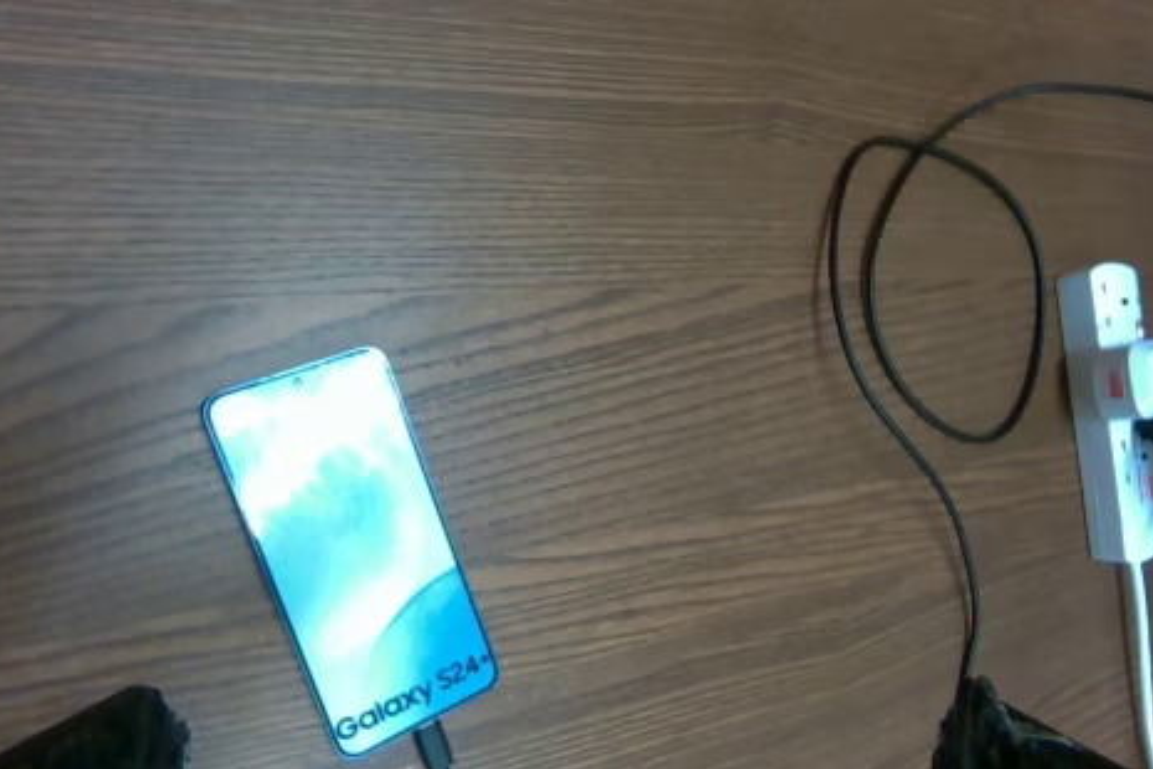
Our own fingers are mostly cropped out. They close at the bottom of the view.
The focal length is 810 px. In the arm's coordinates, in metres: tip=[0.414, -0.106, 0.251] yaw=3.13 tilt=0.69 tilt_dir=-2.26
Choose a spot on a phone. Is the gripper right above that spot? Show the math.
Phone: at (311, 430)
Going straight down, the gripper lands at: (278, 566)
Gap right in the picture ≈ 0.010 m
Gap up in the picture ≈ 0.054 m
Picture right, in the arm's axes = (cos(yaw), sin(yaw)) = (cos(3.13), sin(3.13)) = (-1.000, 0.012)
Picture up, in the arm's axes = (-sin(yaw), cos(yaw)) = (-0.012, -1.000)
Move = gap right × picture right + gap up × picture up = 0.010 × (-1.000, 0.012) + 0.054 × (-0.012, -1.000) = (-0.011, -0.054) m
Goal = tip + move = (0.414, -0.106) + (-0.011, -0.054) = (0.403, -0.160) m
Length of the move = √((-0.011)² + (-0.054)²) = 0.055 m
Lined up (within 0.02 m)? 0.055 ≥ 0.02, so no
